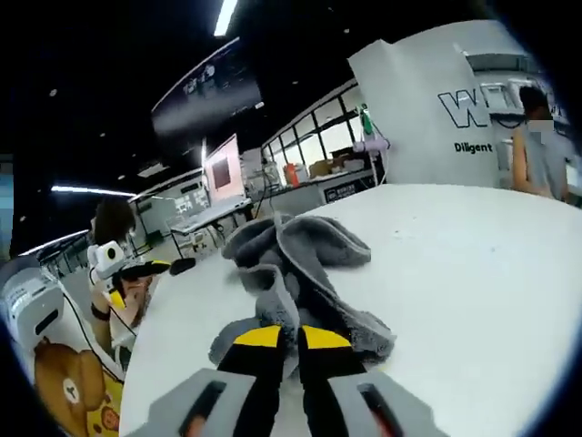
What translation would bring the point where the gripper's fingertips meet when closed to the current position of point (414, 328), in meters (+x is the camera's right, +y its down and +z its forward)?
(0.127, 0.052, 0.038)

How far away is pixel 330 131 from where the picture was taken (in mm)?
3602

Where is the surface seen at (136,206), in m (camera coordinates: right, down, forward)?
(-4.742, -0.837, 4.383)

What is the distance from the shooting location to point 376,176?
2.25 meters

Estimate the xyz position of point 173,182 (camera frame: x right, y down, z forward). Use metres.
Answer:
(-3.540, -1.520, 4.762)

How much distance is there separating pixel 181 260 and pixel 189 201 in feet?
17.44

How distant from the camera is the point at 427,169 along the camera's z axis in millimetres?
1814

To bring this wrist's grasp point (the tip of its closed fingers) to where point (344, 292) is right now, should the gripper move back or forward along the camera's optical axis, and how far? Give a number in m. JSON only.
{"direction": "forward", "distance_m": 0.146}

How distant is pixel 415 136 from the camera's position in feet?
5.80

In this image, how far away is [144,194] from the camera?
4.43 m

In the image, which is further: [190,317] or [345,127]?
[345,127]

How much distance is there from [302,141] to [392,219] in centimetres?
466.0

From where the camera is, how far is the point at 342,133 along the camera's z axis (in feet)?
11.03

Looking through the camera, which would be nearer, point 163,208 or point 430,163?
point 430,163

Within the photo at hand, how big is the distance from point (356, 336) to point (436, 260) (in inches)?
8.95

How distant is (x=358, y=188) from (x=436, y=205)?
6.417ft

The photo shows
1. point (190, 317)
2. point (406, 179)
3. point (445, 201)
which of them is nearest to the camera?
point (190, 317)

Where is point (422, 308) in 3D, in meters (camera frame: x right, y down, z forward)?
(0.163, 0.094, 0.187)

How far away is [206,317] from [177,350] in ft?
0.29

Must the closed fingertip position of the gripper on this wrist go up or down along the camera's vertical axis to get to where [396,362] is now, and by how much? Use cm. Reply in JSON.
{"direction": "down", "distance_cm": 7.2}

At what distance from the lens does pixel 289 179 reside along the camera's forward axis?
7.779ft

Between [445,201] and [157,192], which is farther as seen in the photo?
[157,192]

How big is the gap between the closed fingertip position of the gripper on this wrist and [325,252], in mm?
205

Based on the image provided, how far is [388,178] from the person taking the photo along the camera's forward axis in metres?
2.35

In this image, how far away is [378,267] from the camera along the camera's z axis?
307mm

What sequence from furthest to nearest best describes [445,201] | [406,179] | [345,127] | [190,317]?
[345,127]
[406,179]
[445,201]
[190,317]

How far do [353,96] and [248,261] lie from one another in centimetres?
364.7
